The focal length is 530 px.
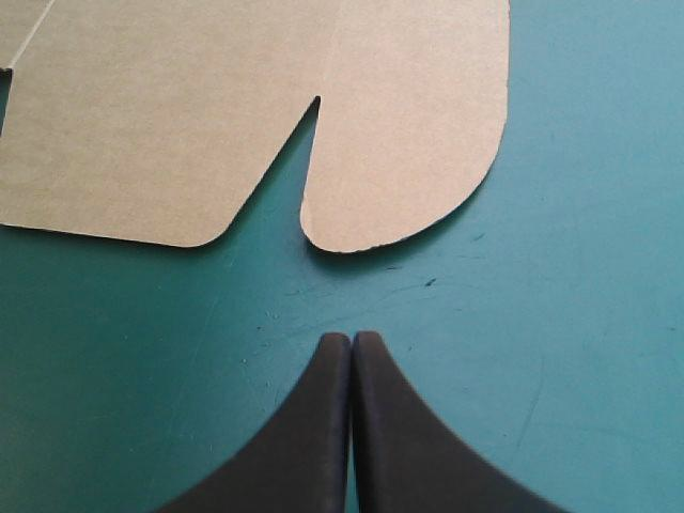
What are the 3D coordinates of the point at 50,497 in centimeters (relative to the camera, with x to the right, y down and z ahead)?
(-11.0, 10.1, 20.1)

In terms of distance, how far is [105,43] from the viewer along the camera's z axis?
30.0 cm

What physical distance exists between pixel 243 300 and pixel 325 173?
72 mm

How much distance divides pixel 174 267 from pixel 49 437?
8.3cm

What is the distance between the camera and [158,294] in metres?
0.236

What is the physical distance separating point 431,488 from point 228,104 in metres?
0.241

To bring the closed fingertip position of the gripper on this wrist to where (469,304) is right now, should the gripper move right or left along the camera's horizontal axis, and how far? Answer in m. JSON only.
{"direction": "right", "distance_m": 0.053}

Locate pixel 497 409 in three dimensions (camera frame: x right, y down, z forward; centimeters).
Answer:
(6.1, 7.0, 20.9)

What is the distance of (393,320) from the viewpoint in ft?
0.730

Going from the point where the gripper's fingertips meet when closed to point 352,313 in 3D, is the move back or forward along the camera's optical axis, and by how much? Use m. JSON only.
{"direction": "forward", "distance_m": 0.103}

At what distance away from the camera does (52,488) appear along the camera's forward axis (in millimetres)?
204

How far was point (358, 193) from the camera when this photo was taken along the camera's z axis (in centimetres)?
24.7

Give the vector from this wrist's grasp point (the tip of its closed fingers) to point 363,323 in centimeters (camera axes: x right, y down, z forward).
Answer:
(0.8, 0.7, 10.1)

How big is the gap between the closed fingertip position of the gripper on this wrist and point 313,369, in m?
0.025

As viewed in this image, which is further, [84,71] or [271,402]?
[84,71]

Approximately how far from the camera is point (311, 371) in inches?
3.85

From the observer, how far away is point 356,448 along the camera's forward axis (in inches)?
4.06

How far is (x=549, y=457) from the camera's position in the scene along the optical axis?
0.201 m

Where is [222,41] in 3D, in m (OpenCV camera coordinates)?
(-0.066, -0.107, 0.297)

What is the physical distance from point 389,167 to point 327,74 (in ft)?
0.220

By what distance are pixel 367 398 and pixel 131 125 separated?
0.232m

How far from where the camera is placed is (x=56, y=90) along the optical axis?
286mm
